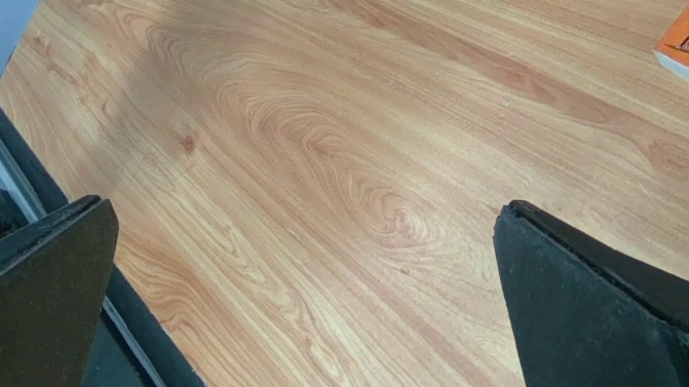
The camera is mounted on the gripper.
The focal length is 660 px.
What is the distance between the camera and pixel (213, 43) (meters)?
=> Depth: 0.505 m.
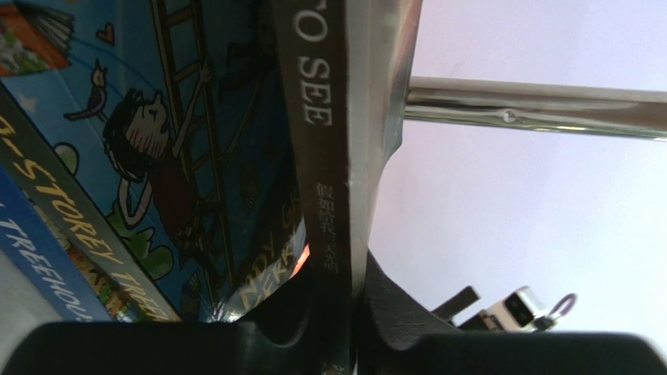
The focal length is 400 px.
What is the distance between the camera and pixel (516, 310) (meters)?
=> Depth: 0.509 m.
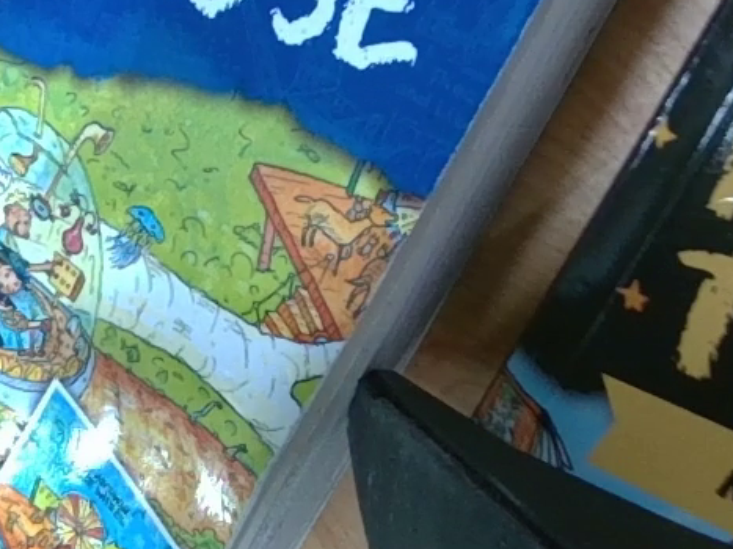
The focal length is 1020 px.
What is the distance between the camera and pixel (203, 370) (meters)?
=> Depth: 0.136 m.
